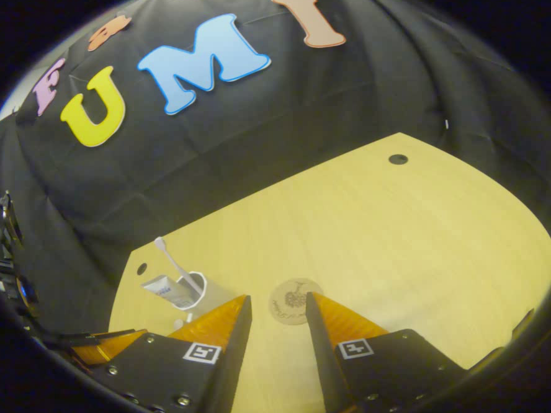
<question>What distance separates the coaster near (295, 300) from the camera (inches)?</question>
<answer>~11.0 in</answer>
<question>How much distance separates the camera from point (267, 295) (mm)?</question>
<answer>~306 mm</answer>
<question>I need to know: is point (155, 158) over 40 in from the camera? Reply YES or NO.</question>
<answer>NO</answer>
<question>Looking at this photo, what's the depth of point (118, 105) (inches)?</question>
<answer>~17.2 in</answer>
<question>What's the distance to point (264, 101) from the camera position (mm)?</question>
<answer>~525 mm</answer>
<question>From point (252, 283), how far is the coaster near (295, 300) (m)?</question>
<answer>~0.096 m</answer>
